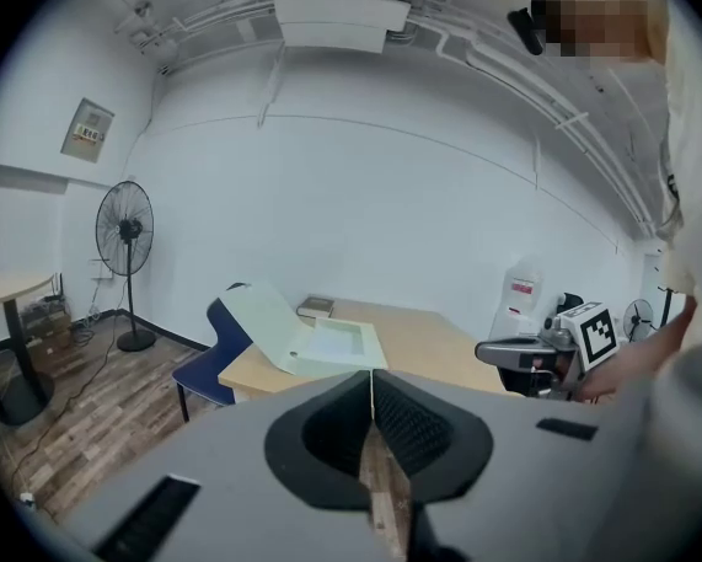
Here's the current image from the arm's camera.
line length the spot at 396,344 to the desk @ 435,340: 23.1 cm
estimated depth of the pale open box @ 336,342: 66.1 cm
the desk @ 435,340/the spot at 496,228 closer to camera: The desk @ 435,340
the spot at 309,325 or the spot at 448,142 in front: The spot at 309,325
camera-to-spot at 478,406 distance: 6.0 cm
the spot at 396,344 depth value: 72.8 cm
